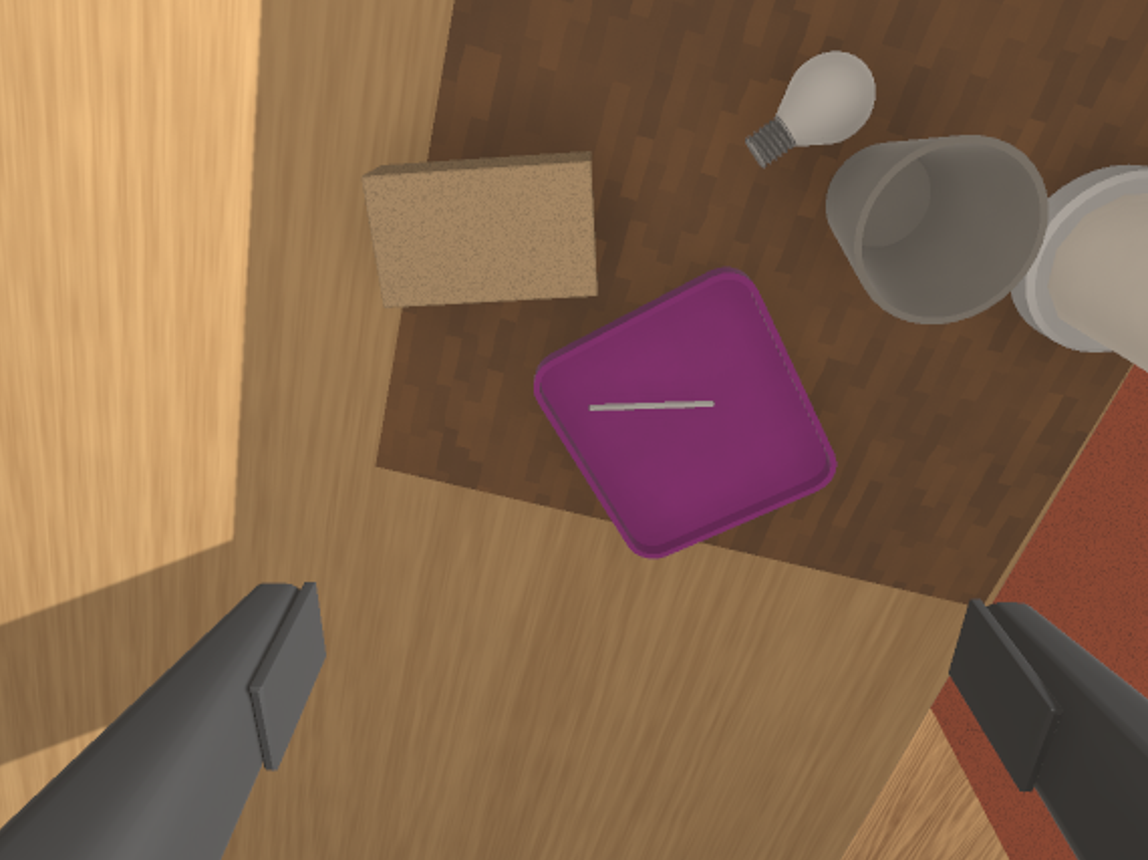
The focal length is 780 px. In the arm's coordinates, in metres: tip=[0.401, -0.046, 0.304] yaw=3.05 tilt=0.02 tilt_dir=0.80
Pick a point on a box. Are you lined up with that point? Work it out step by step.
Box: pixel (484, 230)
Spot straight below the gripper: (602, 206)
Gap right in the picture ≈ -0.055 m
Gap up in the picture ≈ -0.005 m
Picture right, in the arm's axes = (cos(yaw), sin(yaw)) = (cos(3.05), sin(3.05)) = (-0.996, 0.091)
Picture up, in the arm's axes = (-sin(yaw), cos(yaw)) = (-0.091, -0.996)
Move = gap right × picture right + gap up × picture up = -0.055 × (-0.996, 0.091) + (-0.005) × (-0.091, -0.996) = (0.055, 0.000) m
Goal = tip + move = (0.401, -0.046) + (0.055, 0.000) = (0.456, -0.046) m
Length of the move = √(0.055² + 0.000²) = 0.055 m
Lined up (within 0.02 m)? 0.055 ≥ 0.02, so no
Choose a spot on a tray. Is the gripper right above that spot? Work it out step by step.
Tray: pixel (687, 450)
Spot straight below the gripper: (602, 206)
Gap right in the picture ≈ 0.055 m
Gap up in the picture ≈ -0.135 m
Picture right, in the arm's axes = (cos(yaw), sin(yaw)) = (cos(3.05), sin(3.05)) = (-0.996, 0.091)
Picture up, in the arm's axes = (-sin(yaw), cos(yaw)) = (-0.091, -0.996)
Move = gap right × picture right + gap up × picture up = 0.055 × (-0.996, 0.091) + (-0.135) × (-0.091, -0.996) = (-0.042, 0.139) m
Goal = tip + move = (0.401, -0.046) + (-0.042, 0.139) = (0.359, 0.093) m
Length of the move = √((-0.042)² + 0.139²) = 0.145 m
Lined up (within 0.02 m)? 0.145 ≥ 0.02, so no
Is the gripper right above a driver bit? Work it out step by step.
Driver bit: pixel (651, 405)
Spot straight below the gripper: (602, 206)
Gap right in the picture ≈ 0.032 m
Gap up in the picture ≈ -0.107 m
Picture right, in the arm's axes = (cos(yaw), sin(yaw)) = (cos(3.05), sin(3.05)) = (-0.996, 0.091)
Picture up, in the arm's axes = (-sin(yaw), cos(yaw)) = (-0.091, -0.996)
Move = gap right × picture right + gap up × picture up = 0.032 × (-0.996, 0.091) + (-0.107) × (-0.091, -0.996) = (-0.022, 0.109) m
Goal = tip + move = (0.401, -0.046) + (-0.022, 0.109) = (0.379, 0.063) m
Length of the move = √((-0.022)² + 0.109²) = 0.111 m
Lined up (within 0.02 m)? 0.111 ≥ 0.02, so no
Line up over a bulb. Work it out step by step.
Bulb: pixel (818, 107)
Spot straight below the gripper: (602, 206)
Gap right in the picture ≈ 0.091 m
Gap up in the picture ≈ 0.051 m
Picture right, in the arm's axes = (cos(yaw), sin(yaw)) = (cos(3.05), sin(3.05)) = (-0.996, 0.091)
Picture up, in the arm's axes = (-sin(yaw), cos(yaw)) = (-0.091, -0.996)
Move = gap right × picture right + gap up × picture up = 0.091 × (-0.996, 0.091) + 0.051 × (-0.091, -0.996) = (-0.095, -0.043) m
Goal = tip + move = (0.401, -0.046) + (-0.095, -0.043) = (0.306, -0.089) m
Length of the move = √((-0.095)² + (-0.043)²) = 0.104 m
Lined up before moving (within 0.02 m)? 0.104 ≥ 0.02, so no
